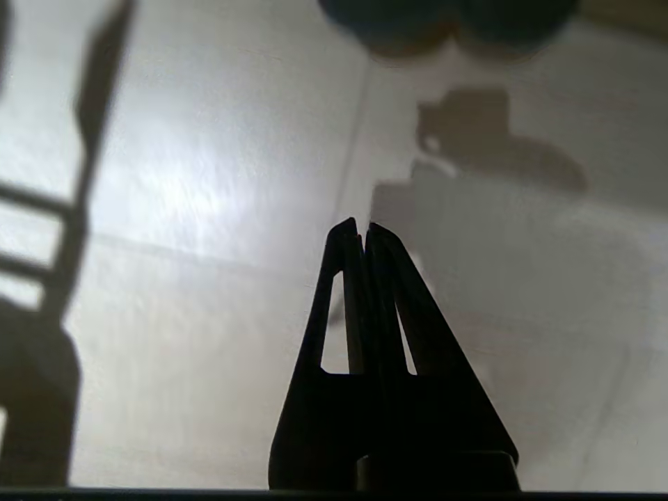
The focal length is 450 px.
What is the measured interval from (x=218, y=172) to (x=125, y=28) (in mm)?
123

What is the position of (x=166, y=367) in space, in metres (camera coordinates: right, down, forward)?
(-0.145, 0.101, 0.383)

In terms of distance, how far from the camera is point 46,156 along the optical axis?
0.345 meters

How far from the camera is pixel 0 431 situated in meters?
0.395

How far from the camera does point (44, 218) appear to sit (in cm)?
35.6

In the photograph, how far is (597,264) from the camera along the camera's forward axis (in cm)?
36.6

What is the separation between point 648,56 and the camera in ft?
1.089

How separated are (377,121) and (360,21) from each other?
0.072 meters

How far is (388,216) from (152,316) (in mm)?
214

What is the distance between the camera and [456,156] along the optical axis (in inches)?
13.70

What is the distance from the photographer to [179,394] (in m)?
0.388

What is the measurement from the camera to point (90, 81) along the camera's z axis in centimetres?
33.3

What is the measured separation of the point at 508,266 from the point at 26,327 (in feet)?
1.341

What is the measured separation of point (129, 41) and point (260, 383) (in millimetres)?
290

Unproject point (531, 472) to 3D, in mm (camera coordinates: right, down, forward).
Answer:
(179, 202, 405)

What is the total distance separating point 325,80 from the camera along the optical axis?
33.5 cm

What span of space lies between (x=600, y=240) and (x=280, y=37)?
0.974 ft

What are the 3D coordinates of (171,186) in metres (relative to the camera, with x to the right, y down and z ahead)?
(-0.129, -0.051, 0.351)
